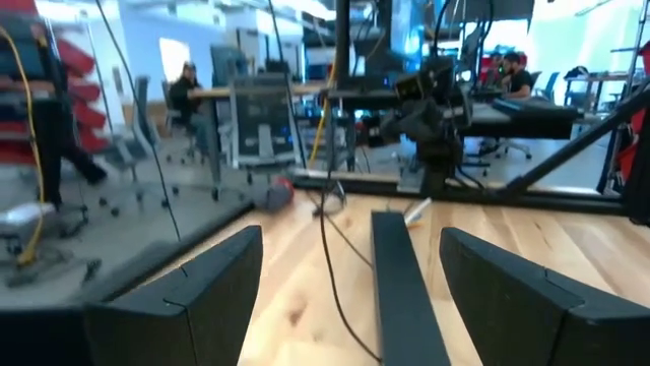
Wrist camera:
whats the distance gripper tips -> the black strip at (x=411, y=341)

The fingertips are 16.9 centimeters from the black strip at (x=411, y=341).

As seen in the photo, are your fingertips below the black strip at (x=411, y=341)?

No.

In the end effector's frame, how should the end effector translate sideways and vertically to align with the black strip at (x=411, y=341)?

The sideways and vertical offset from the gripper's axis to the black strip at (x=411, y=341) is 5.1 centimeters to the right and 13.3 centimeters down.

